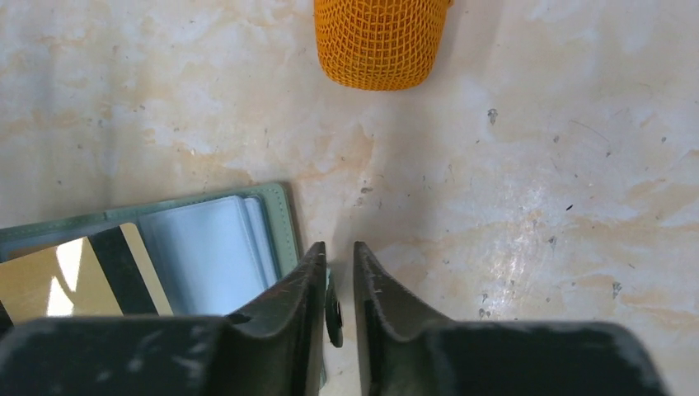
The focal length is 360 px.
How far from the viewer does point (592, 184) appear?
13.7 cm

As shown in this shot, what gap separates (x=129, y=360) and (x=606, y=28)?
0.168m

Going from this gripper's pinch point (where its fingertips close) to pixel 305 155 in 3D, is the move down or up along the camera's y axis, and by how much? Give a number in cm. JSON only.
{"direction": "up", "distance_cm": 4.1}

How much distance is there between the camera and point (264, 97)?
16.2 centimetres

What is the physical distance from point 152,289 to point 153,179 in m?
0.055

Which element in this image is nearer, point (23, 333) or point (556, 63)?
point (23, 333)

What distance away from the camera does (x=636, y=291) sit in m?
0.138

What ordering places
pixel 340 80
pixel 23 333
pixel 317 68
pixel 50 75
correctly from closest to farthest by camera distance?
pixel 23 333
pixel 340 80
pixel 317 68
pixel 50 75

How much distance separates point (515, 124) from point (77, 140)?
8.59 inches

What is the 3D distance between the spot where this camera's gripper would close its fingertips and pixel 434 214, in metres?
0.043

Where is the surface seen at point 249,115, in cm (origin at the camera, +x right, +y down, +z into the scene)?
(-4.7, -3.9, 16.5)

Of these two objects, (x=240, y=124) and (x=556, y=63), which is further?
(x=240, y=124)

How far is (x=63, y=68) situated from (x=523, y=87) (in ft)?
0.739

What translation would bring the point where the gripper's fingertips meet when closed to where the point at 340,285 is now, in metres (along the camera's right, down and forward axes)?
(-0.001, 0.019, 0.018)

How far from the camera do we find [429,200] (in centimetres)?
15.2

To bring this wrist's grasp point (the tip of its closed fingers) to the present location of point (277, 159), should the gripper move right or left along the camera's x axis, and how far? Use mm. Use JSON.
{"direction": "left", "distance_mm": 30}

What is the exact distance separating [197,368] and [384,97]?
136mm

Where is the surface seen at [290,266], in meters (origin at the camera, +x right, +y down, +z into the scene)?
(-0.027, 0.030, 0.164)

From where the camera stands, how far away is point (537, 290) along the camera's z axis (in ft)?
0.482

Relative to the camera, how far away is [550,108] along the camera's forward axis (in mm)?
136

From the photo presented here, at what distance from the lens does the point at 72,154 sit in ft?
0.631

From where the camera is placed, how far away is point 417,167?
0.151 m

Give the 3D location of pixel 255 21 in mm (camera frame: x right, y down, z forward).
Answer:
(-42, -80, 158)

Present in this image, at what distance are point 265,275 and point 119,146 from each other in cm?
10.5

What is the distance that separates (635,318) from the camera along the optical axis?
0.140m

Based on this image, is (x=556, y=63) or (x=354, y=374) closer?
(x=556, y=63)

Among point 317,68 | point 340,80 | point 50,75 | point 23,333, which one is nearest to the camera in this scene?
point 23,333
